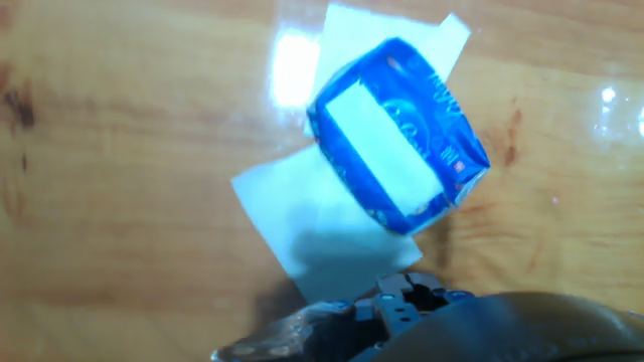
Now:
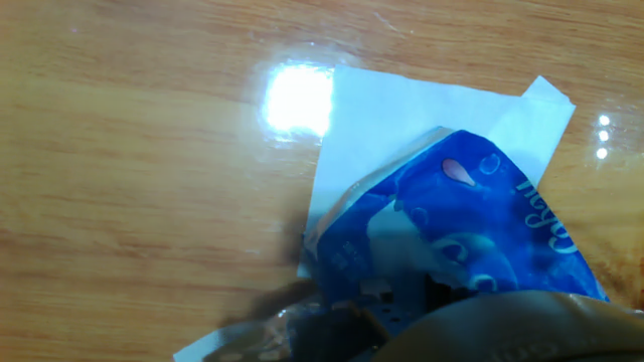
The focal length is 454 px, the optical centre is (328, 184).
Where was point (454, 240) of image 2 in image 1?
[391, 102]
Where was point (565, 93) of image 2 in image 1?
[465, 23]
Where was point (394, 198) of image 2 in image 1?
[360, 76]
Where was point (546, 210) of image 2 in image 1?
[446, 91]
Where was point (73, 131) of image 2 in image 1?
[170, 40]
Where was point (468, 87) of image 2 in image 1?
[407, 20]
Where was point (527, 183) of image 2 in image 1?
[434, 74]
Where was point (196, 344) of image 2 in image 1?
[243, 172]
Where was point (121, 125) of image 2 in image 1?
[198, 37]
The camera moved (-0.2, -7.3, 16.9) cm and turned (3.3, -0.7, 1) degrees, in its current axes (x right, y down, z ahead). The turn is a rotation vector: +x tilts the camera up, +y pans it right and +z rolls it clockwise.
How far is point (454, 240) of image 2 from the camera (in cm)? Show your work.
Same point in image 1: (391, 102)
Lens distortion: small
Corrected for the turn = (391, 102) rotated by (-3.3, 0.7, -1) degrees = (395, 128)
Shift in y = 128 - 240 = -112 px
Pixels from centre = 128 - 184 = -56 px
Depth = (focal length * move down - pixels from centre * move ahead) / shift = (454 * (-7.3) - (-56) * 16.9) / (-112) = (-3314.2 - (-946.4)) / (-112) = -2367.8 / (-112) = 21.1 cm
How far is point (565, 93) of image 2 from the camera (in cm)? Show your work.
Same point in image 1: (465, 23)
Lens distortion: small
Corrected for the turn = (465, 23) rotated by (-3.3, 0.7, -1) degrees = (466, 49)
Shift in x = 466 - 565 = -99 px
Pixels from centre = 466 - 328 = 138 px
Depth = (focal length * move right - pixels from centre * move ahead) / shift = (454 * (-0.2) - 138 * 16.9) / (-99) = (-90.8 - 2332.2) / (-99) = -2423 / (-99) = 24.5 cm
